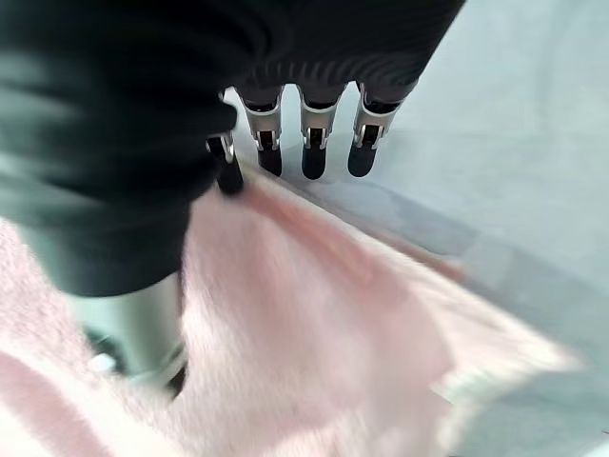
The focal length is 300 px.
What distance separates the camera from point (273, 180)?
0.523 feet

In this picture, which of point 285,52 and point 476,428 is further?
point 476,428

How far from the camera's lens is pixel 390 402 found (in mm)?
154

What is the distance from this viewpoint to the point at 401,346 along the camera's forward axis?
6.21 inches

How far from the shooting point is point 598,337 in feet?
0.515

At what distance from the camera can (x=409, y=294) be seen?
16.0 cm

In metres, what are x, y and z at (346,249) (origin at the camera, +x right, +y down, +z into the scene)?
(0.030, 0.004, 0.158)

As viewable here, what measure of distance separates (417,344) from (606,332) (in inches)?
3.98

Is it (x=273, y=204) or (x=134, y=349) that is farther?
(x=273, y=204)

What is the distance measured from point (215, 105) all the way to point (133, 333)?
0.055 metres

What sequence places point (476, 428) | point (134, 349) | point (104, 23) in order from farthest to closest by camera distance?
point (476, 428) → point (134, 349) → point (104, 23)

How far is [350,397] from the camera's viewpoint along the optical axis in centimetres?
15.5

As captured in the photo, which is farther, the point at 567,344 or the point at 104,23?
the point at 567,344

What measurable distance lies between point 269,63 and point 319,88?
2.4 centimetres

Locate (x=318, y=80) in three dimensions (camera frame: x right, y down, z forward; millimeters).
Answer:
(9, -49, 91)

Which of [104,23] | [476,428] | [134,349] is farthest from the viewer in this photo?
[476,428]

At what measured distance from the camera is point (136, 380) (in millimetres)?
80

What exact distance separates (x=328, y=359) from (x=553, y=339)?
0.119 m

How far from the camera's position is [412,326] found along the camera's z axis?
158 millimetres

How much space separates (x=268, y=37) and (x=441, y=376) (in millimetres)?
162

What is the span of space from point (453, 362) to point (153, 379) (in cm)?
13.9

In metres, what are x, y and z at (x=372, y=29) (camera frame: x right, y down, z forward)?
(0.019, -0.050, 0.071)

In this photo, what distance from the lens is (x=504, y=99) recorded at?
0.164 m
